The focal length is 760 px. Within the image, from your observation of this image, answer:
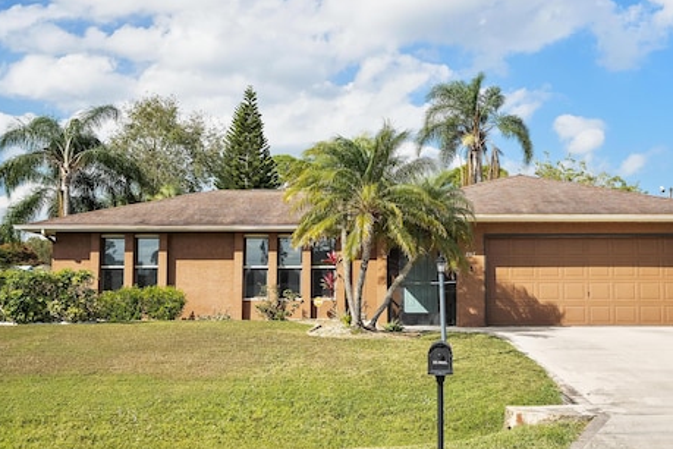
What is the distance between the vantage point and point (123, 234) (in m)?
21.6

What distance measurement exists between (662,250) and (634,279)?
40.8 inches

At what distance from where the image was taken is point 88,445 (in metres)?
10.1

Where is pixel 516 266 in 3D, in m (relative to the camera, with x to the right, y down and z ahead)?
(4.58, 1.06, 19.07)

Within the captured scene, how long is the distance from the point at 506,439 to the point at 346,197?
889cm

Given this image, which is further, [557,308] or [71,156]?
[71,156]

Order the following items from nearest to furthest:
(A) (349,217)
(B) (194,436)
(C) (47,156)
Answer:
1. (B) (194,436)
2. (A) (349,217)
3. (C) (47,156)

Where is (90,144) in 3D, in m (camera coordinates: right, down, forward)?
(-11.34, -3.69, 35.46)

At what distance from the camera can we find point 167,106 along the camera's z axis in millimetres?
47559

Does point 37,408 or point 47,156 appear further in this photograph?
point 47,156

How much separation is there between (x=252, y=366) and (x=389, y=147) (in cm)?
589

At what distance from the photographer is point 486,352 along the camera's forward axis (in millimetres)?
13863

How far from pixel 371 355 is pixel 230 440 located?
4.43 metres

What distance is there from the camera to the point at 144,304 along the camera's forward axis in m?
20.0

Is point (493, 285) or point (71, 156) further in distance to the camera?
point (71, 156)

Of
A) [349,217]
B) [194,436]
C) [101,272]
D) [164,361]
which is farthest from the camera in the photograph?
[101,272]

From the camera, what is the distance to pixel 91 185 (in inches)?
1408

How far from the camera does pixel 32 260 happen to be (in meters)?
48.0

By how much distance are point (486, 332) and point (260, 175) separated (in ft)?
98.5

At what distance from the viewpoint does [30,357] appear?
1416cm

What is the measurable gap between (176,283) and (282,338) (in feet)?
21.9

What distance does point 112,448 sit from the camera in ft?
32.9

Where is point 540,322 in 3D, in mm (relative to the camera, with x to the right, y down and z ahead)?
(5157, 2467, 18978)
